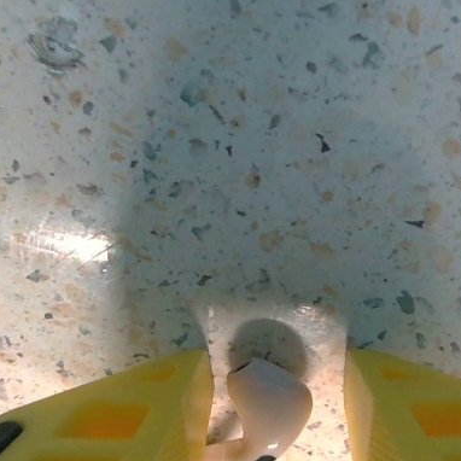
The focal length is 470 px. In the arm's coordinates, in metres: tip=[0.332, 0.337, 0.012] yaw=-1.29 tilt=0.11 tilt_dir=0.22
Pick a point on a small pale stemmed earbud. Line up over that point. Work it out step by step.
Small pale stemmed earbud: pixel (270, 400)
Where the gripper would land: (275, 372)
Error right in the picture ≈ -0.001 m
Error up in the picture ≈ 0.000 m
Picture right, in the arm's axes = (cos(yaw), sin(yaw)) = (cos(-1.29), sin(-1.29)) = (0.277, -0.961)
Picture up, in the arm's axes = (-sin(yaw), cos(yaw)) = (0.961, 0.277)
Move = error right · picture right + error up · picture up = -0.001 · (0.277, -0.961) + 0.000 · (0.961, 0.277) = (0.000, 0.001) m
New position = tip + move = (0.332, 0.337) + (0.000, 0.001) = (0.332, 0.338) m
Length of the move = √(0.000² + 0.001²) = 0.001 m
Lined up before the move (within 0.02 m)? 0.001 < 0.02, so yes
